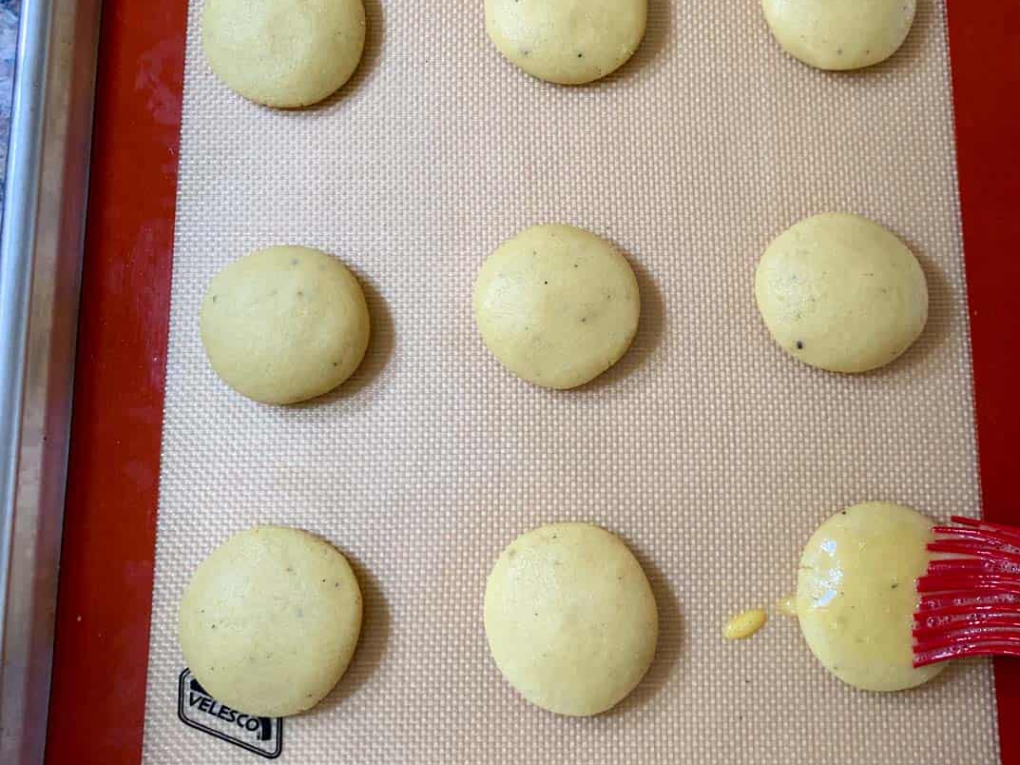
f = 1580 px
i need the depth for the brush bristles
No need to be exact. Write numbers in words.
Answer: Forty-four centimetres.
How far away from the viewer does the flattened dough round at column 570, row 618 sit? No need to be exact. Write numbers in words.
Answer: Forty-four centimetres.
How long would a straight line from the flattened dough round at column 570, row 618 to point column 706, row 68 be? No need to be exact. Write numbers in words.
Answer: Seventeen centimetres.
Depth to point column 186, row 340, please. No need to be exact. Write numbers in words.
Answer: Forty-seven centimetres.
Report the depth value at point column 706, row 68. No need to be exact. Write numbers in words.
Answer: Forty-nine centimetres.
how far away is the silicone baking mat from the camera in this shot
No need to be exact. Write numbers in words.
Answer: Forty-eight centimetres.
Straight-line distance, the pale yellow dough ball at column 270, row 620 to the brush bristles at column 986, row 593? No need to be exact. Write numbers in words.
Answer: Twenty centimetres.
